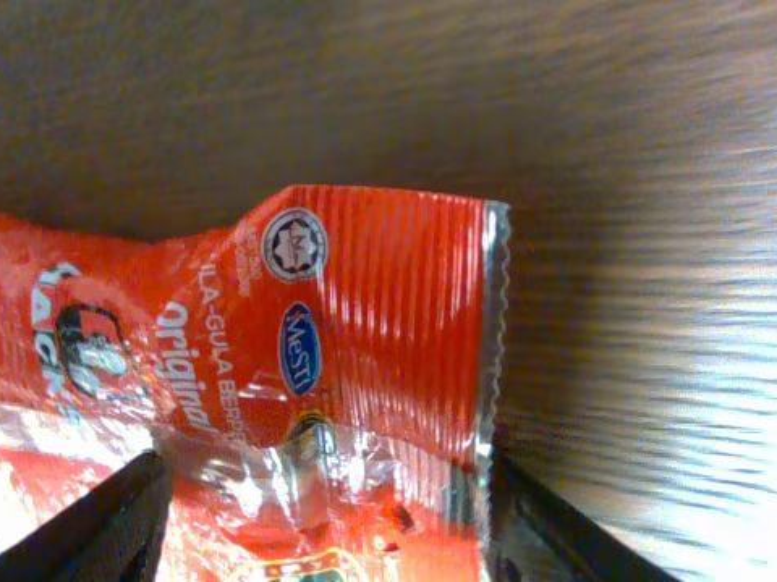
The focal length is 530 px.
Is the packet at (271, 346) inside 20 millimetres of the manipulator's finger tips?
No.

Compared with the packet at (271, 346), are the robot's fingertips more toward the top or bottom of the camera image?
Bottom.

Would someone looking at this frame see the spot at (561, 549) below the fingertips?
Yes.

